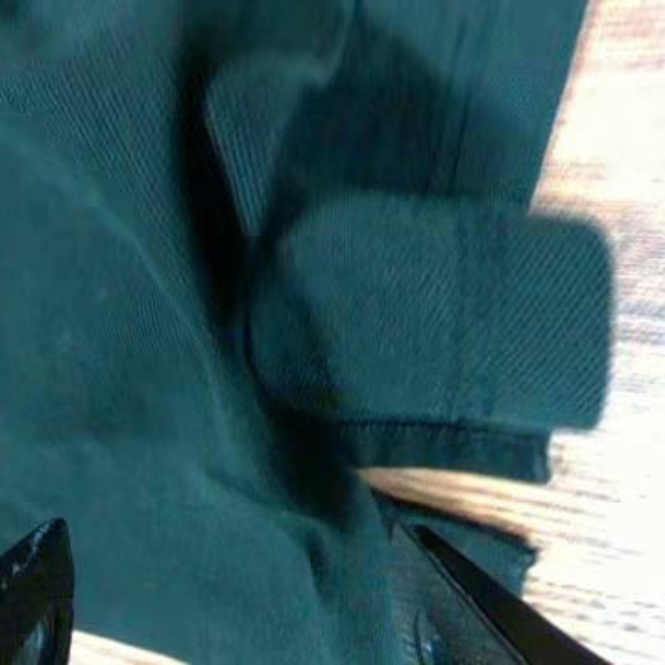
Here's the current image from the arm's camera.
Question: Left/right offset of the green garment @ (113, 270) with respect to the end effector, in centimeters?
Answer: left 3.1 cm

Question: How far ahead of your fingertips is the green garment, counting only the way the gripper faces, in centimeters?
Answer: 6.2 cm

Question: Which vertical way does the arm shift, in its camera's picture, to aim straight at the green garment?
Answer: up

